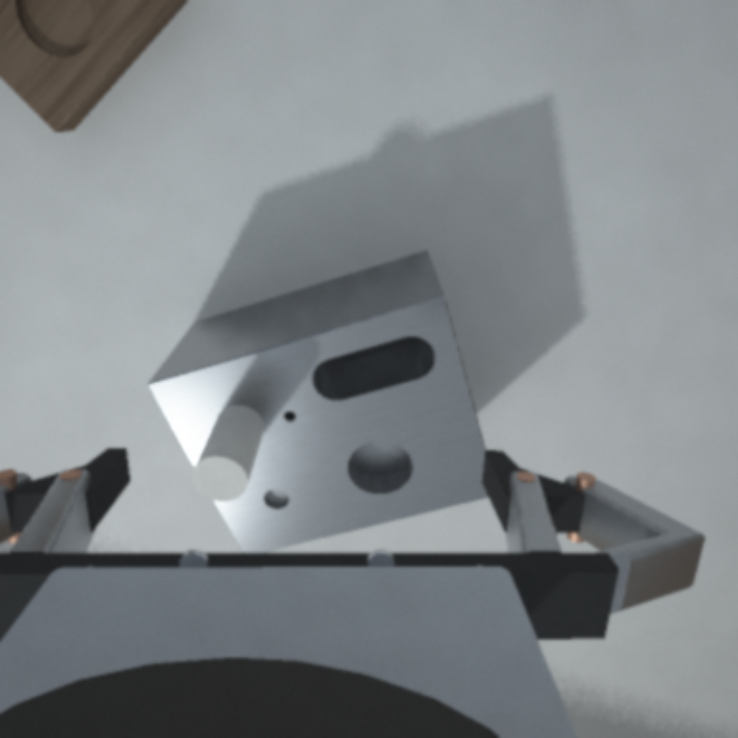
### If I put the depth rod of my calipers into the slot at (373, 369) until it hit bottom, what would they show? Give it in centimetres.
roughly 4 cm

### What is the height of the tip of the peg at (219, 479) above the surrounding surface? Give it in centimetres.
roughly 4 cm

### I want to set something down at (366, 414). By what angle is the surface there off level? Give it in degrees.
roughly 0 degrees

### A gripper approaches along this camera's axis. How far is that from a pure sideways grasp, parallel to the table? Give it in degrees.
roughly 63 degrees

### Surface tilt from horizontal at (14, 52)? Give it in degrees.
roughly 0 degrees

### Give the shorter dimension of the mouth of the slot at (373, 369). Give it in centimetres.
roughly 2 cm

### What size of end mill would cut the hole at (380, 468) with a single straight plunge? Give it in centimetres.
roughly 3 cm

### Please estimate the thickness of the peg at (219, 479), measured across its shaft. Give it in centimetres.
roughly 2 cm

